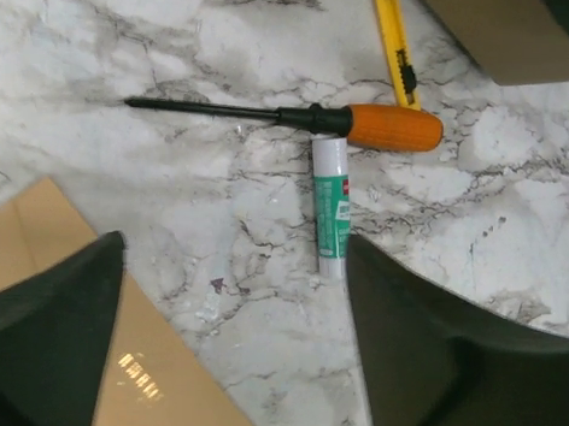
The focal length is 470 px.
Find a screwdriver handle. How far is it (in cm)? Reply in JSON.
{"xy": [392, 128], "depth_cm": 27.4}
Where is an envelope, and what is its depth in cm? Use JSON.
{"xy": [164, 414], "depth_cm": 25.1}
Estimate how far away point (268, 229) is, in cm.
27.2
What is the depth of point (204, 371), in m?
0.26
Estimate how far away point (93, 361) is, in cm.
11.9
